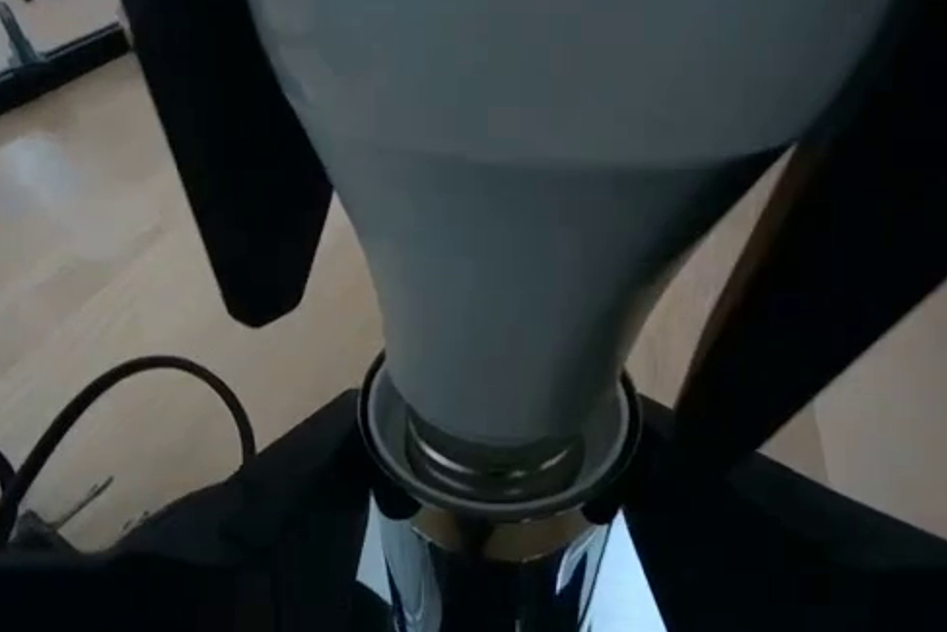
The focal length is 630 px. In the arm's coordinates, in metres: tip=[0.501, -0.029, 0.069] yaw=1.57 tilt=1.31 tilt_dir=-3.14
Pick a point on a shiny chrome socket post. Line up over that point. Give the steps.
Shiny chrome socket post: at (492, 533)
Spot straight below the gripper: (478, 620)
Error right in the picture ≈ -0.001 m
Error up in the picture ≈ -0.028 m (measured in the arm's xy plane; from this camera angle, the point appears above the landing spot)
Picture right, in the arm's axes = (cos(yaw), sin(yaw)) = (cos(1.57), sin(1.57)) = (0.001, 1.000)
Picture up, in the arm's axes = (-sin(yaw), cos(yaw)) = (-1.000, 0.001)
Move = error right * picture right + error up * picture up = -0.001 * (0.001, 1.000) + (-0.028) * (-1.000, 0.001) = (0.028, -0.001) m
Goal = tip + move = (0.501, -0.029) + (0.028, -0.001) = (0.529, -0.030) m
Distance to move = sqrt(0.028^2 + (-0.001)^2) = 0.028 m
Lined up before moving (within 0.02 m)? 0.028 >= 0.02, so no
